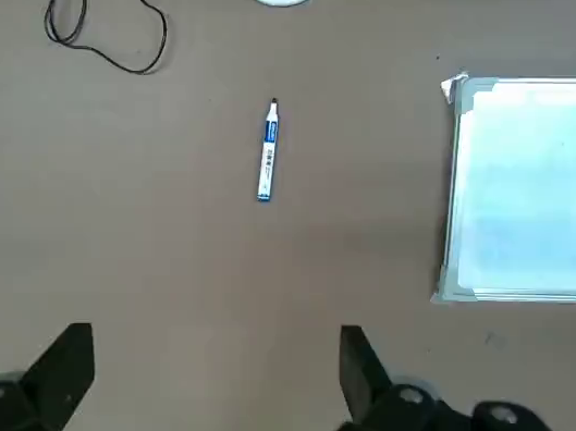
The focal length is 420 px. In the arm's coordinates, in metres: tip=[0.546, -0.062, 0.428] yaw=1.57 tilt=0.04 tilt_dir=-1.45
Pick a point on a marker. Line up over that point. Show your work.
Marker: pixel (272, 118)
Spot straight below the gripper: (253, 190)
Error right in the picture ≈ 0.026 m
Error up in the picture ≈ 0.096 m
Picture right, in the arm's axes = (cos(yaw), sin(yaw)) = (cos(1.57), sin(1.57)) = (0.001, 1.000)
Picture up, in the arm's axes = (-sin(yaw), cos(yaw)) = (-1.000, 0.001)
Move = error right * picture right + error up * picture up = 0.026 * (0.001, 1.000) + 0.096 * (-1.000, 0.001) = (-0.096, 0.026) m
Goal = tip + move = (0.546, -0.062) + (-0.096, 0.026) = (0.450, -0.036) m
Length of the move = sqrt((-0.096)^2 + 0.026^2) = 0.099 m
Lined up already (within 0.02 m)? 0.099 >= 0.02, so no
